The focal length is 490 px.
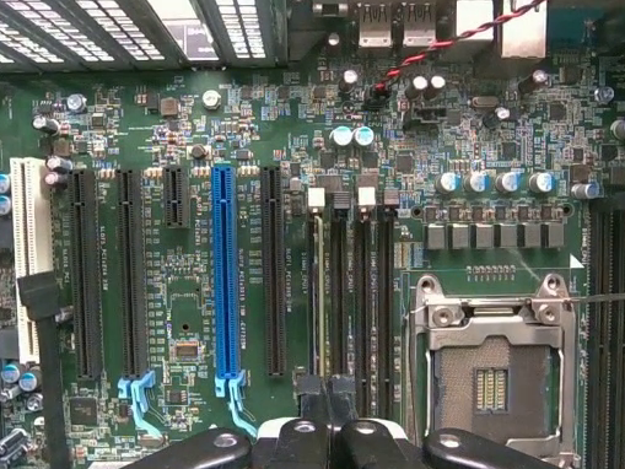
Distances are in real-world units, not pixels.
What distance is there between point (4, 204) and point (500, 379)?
229mm

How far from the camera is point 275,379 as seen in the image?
21.6cm

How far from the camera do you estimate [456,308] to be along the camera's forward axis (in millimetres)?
211

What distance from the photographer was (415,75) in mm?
209

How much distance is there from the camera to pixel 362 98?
210 millimetres

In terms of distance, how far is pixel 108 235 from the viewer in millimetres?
210

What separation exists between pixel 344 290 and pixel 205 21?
0.12 metres

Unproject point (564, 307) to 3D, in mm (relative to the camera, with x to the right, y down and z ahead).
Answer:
(112, 33, 217)

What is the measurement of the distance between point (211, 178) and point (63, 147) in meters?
0.07

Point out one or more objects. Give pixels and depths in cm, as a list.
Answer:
- motherboard [189, 178]: 21.0 cm
- empty processor socket [495, 364]: 21.5 cm

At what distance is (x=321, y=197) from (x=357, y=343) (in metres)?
0.07

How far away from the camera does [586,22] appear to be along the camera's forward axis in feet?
0.68

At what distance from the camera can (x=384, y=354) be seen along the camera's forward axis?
215mm

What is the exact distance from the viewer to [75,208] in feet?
0.66

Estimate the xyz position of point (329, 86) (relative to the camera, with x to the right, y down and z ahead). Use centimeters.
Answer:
(0.7, -6.4, 21.0)
